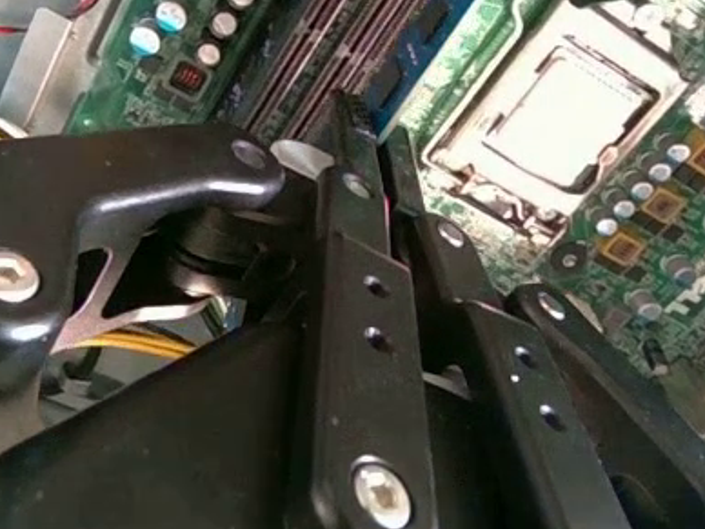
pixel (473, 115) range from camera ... 7.9 in
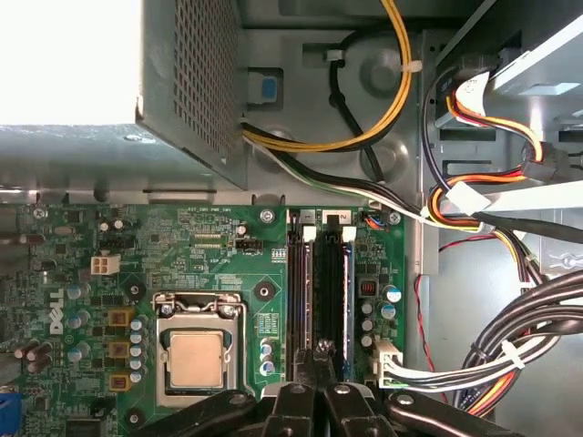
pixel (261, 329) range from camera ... 8.1 in
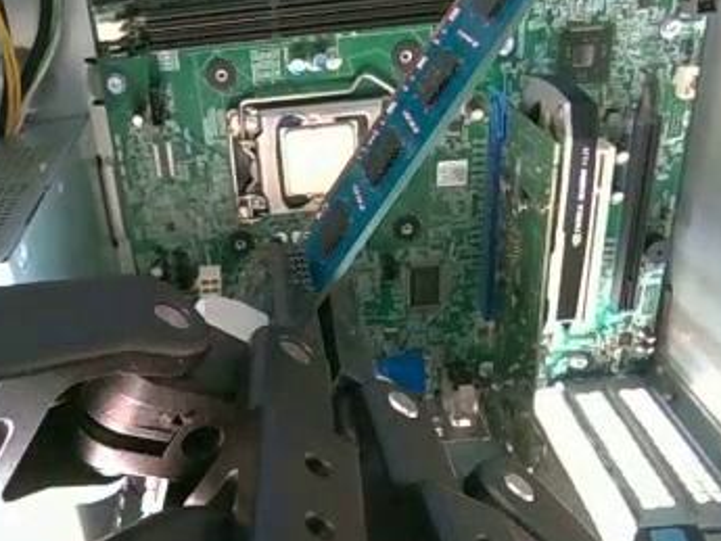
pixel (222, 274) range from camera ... 14.9 in
